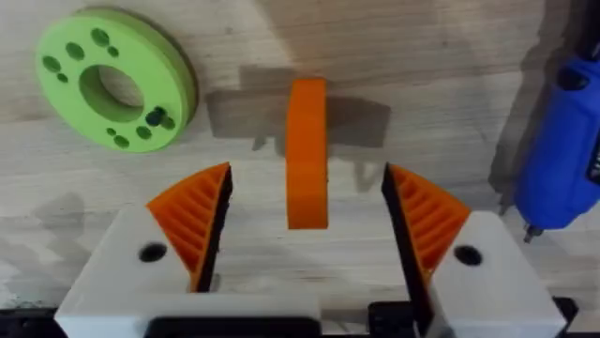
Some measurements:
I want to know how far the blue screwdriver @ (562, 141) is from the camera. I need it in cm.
About 19.1 cm
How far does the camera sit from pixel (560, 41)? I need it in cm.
About 19.4 cm
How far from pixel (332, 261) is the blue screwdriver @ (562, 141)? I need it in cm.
About 20.5 cm
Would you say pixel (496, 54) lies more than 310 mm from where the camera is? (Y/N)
N
